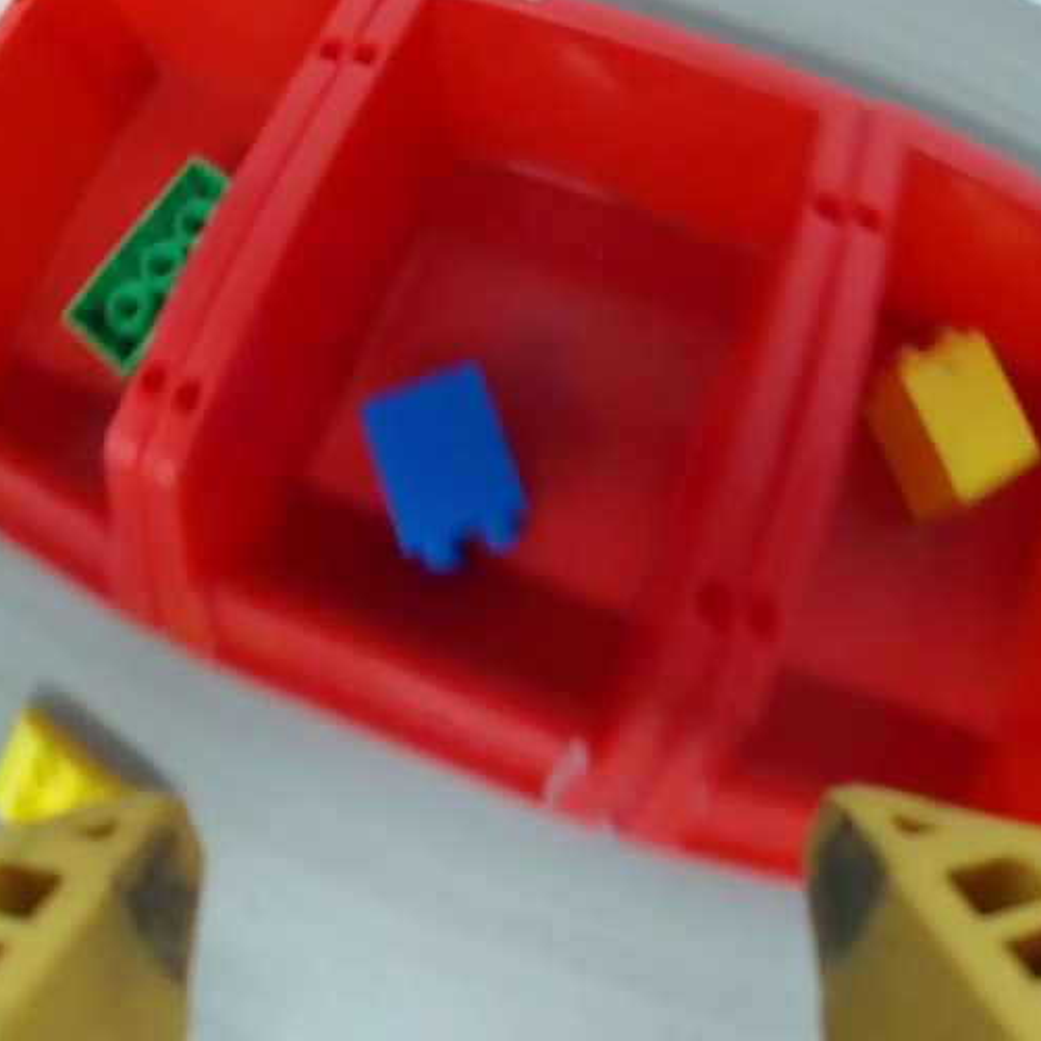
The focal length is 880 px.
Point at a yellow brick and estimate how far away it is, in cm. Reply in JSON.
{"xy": [948, 424], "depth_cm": 20.8}
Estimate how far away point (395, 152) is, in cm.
21.9
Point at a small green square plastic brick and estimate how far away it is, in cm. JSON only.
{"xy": [113, 314], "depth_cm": 23.5}
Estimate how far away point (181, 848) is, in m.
0.09
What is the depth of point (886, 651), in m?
0.23
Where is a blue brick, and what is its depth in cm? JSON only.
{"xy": [441, 456], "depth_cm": 21.1}
